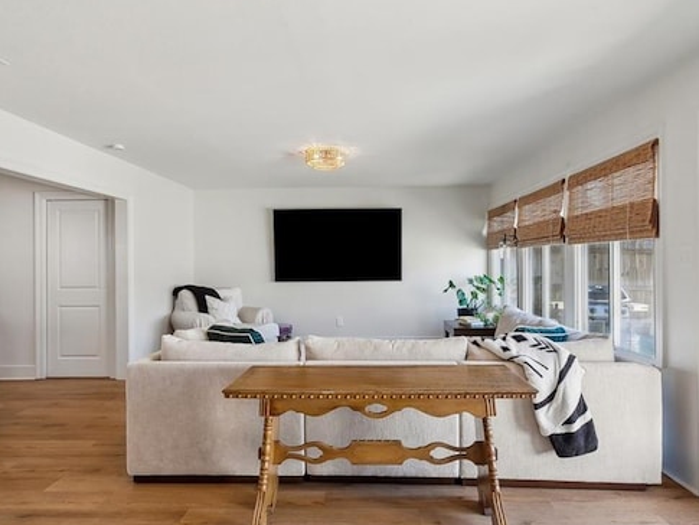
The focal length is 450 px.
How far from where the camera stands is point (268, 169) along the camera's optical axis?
5.02 m

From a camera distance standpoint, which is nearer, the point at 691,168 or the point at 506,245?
the point at 691,168

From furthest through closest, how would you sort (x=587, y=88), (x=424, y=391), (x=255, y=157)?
1. (x=255, y=157)
2. (x=587, y=88)
3. (x=424, y=391)

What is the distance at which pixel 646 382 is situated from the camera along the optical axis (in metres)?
2.33

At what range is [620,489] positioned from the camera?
7.68 feet

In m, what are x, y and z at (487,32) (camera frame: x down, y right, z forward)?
(-1.04, 0.63, 2.03)

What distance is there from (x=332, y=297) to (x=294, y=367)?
4.00 meters

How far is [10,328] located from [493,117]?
522cm

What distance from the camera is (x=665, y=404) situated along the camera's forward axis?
2.50 m

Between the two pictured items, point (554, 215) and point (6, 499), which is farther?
point (554, 215)

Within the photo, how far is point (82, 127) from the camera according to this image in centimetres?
347

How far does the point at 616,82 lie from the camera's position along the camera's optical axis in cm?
262

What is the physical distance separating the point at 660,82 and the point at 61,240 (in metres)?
5.49

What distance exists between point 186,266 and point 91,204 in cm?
149

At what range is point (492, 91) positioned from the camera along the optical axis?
2727 millimetres

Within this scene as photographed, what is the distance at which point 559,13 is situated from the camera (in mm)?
1881

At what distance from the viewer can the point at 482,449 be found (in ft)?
6.95

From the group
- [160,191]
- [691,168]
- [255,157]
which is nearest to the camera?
[691,168]

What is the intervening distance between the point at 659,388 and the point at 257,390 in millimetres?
2065

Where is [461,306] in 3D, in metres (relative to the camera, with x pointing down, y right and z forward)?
(0.57, 1.47, 5.82)

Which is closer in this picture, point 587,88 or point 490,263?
point 587,88

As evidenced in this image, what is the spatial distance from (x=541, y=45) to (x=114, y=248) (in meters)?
4.48

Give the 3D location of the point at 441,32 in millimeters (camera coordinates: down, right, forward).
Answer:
(-1036, 419, 2038)
